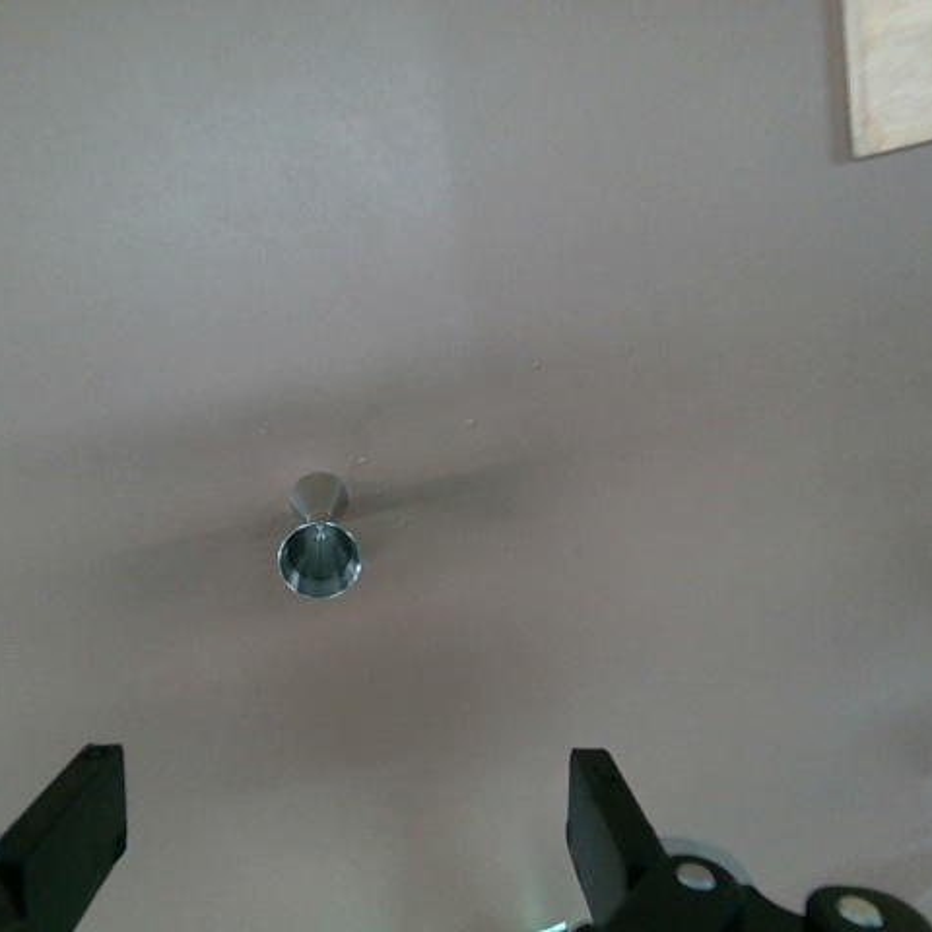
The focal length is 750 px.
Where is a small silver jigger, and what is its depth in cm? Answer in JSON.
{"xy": [321, 558], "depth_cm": 52.7}
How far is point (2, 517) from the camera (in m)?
0.514
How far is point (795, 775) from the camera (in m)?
0.663
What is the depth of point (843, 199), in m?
0.525
